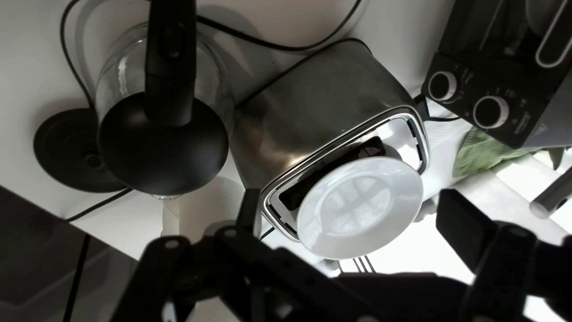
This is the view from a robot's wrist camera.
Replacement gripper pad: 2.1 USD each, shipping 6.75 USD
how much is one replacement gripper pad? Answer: 2.1 USD each
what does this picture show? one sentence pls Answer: A gripper's view of a white counter with a glass kettle, a metal toaster with a white plate at its front edge, and part of a dark unit with two knobs.
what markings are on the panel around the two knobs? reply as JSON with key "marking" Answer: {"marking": "small white print"}
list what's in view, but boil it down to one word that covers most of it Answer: Appliances
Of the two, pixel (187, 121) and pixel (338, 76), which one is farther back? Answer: pixel (338, 76)
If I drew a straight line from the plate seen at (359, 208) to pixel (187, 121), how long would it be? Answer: approximately 25.4 cm
